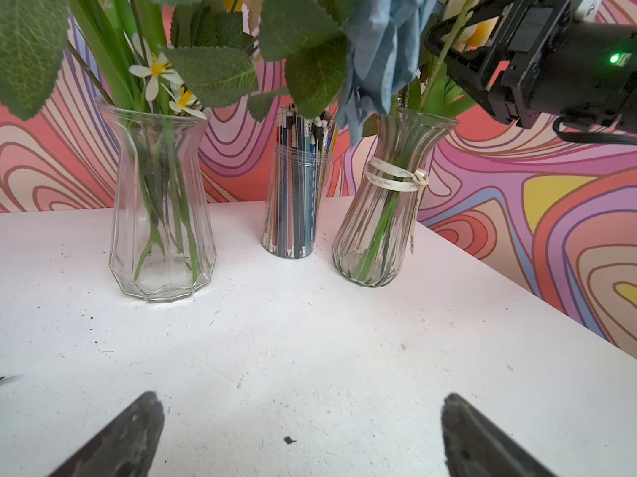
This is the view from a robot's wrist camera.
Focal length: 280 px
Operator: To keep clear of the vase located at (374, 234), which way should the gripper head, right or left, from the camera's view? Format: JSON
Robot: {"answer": "left"}
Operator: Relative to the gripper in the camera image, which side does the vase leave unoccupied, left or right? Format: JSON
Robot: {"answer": "left"}
